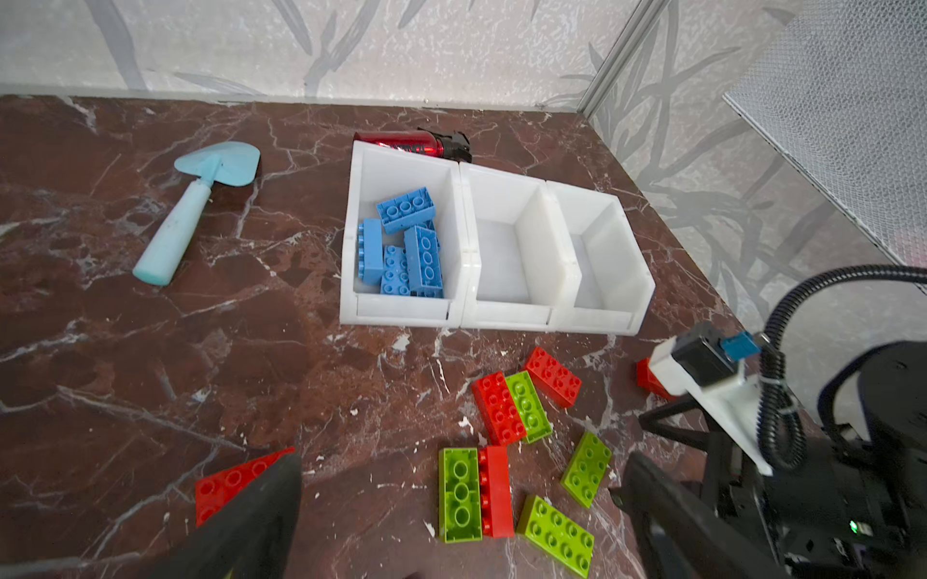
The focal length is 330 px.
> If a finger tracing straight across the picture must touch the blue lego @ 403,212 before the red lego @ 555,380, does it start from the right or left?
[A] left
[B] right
A
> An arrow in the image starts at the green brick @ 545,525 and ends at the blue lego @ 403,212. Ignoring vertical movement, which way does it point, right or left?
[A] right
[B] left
B
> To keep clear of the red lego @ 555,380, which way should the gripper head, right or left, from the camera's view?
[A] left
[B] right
A
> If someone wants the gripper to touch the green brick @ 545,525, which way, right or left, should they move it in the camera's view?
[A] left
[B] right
B
